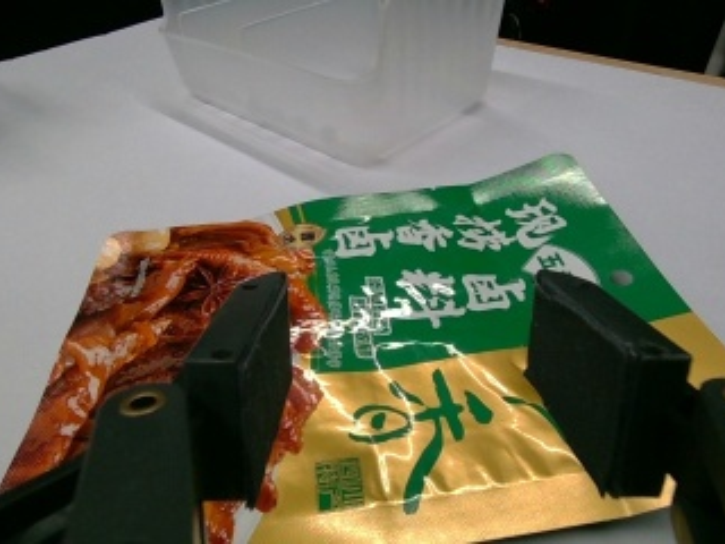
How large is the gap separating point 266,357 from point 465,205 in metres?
0.173

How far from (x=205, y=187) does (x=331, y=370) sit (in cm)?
17.3

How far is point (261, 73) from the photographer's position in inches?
11.93

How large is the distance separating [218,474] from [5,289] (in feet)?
0.725

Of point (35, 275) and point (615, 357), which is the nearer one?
point (615, 357)

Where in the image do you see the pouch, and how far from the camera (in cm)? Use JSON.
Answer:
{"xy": [388, 341], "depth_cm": 17.6}

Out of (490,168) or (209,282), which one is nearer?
(209,282)

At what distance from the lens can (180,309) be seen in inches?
7.50

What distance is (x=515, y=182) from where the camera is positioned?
0.238m

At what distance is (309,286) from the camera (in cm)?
19.6

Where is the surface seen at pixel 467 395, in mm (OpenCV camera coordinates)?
(34, 40, 159)

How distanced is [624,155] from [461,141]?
0.308 feet

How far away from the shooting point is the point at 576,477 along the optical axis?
139 mm

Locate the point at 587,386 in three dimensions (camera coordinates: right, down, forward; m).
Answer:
(0.038, 0.019, 0.082)

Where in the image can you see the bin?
[343, 69]

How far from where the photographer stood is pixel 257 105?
33.1cm

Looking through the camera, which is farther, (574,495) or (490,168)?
(490,168)

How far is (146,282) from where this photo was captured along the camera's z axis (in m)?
0.208

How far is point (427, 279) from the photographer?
0.197 m
